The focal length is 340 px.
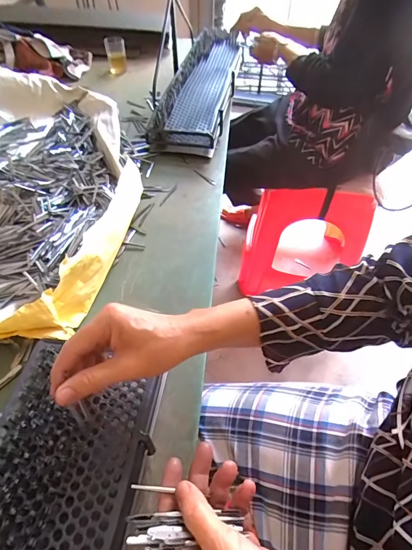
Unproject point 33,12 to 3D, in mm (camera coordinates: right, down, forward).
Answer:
(-670, -1017, 1326)

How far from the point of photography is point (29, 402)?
34.1cm

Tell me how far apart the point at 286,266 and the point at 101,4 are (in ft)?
5.048

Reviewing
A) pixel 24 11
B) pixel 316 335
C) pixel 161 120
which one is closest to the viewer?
pixel 316 335

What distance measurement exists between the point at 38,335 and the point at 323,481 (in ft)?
1.249

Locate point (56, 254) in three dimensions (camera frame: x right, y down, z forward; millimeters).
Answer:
(-232, -32, 531)

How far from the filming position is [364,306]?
0.335 meters

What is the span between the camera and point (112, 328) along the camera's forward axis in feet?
0.929

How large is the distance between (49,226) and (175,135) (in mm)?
341

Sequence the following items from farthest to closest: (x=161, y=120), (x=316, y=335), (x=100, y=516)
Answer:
1. (x=161, y=120)
2. (x=316, y=335)
3. (x=100, y=516)

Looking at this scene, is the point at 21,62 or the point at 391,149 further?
the point at 21,62

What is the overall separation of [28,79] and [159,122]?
1.350ft

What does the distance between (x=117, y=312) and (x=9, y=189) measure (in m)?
0.449

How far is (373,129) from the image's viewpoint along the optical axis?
0.822 metres

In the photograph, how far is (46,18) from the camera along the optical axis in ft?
4.415

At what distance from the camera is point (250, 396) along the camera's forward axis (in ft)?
1.548

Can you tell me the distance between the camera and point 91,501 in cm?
29.7

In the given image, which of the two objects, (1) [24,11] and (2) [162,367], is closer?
(2) [162,367]

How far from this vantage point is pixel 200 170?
747 mm

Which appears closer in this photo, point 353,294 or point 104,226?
point 353,294

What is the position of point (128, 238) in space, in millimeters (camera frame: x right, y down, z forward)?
(-136, -64, 602)

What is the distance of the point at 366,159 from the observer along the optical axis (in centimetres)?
85.0

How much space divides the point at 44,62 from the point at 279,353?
3.879ft
